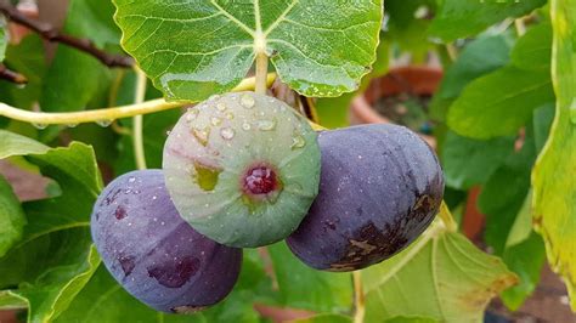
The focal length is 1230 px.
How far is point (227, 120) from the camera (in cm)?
33.5
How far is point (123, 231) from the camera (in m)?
0.380
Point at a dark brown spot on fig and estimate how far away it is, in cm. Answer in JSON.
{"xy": [175, 271], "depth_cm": 37.9}
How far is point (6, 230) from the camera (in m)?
0.455
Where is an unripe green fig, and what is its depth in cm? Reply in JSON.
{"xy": [242, 169], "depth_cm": 33.3}
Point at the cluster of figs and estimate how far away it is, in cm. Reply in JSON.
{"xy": [261, 199], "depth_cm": 33.9}
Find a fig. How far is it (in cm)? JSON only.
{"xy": [368, 197], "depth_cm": 35.2}
